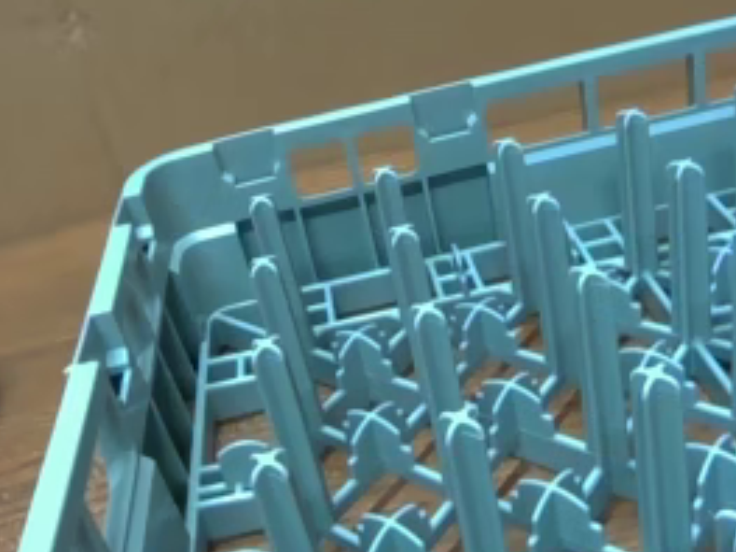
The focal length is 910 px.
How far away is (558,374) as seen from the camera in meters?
0.38

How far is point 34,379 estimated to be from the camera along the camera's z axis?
1.553ft

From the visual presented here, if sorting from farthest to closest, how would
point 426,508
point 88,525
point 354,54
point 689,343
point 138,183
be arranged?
point 354,54 → point 138,183 → point 689,343 → point 426,508 → point 88,525

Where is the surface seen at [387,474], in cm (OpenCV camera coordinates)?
(0.7, 7.5, 35.4)

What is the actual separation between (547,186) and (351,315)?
4.47 inches

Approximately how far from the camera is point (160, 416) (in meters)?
0.35

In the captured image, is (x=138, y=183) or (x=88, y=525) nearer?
(x=88, y=525)

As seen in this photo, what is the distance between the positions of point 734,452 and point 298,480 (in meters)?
0.15

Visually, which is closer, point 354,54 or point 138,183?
point 138,183

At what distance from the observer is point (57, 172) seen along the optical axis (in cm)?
61.8

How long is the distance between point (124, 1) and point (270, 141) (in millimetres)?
211

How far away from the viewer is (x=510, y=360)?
1.308 ft

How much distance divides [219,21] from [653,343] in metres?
0.34

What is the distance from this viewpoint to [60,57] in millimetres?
577

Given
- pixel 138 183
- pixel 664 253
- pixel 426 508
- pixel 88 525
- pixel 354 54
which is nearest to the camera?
pixel 88 525

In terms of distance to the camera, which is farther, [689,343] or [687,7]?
[687,7]

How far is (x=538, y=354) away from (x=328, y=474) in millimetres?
110

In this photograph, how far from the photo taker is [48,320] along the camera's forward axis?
52.4cm

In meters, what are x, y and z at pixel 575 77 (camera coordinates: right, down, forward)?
(0.095, -0.092, 0.418)

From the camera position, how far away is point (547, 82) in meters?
0.42

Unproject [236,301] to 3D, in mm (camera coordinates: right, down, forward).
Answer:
(-64, 12, 443)

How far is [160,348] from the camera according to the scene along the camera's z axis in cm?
37.6

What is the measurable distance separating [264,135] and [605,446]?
20.4 centimetres
